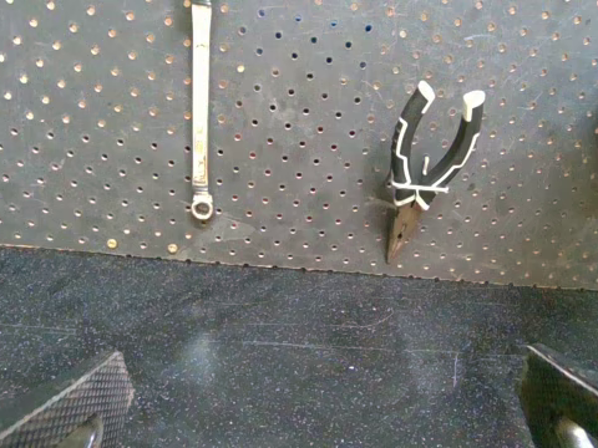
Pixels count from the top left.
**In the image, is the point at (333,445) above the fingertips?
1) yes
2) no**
2

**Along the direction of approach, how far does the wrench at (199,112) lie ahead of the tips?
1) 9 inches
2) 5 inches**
1

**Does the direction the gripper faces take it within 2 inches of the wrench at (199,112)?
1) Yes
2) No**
2

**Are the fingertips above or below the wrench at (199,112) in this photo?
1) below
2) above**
1

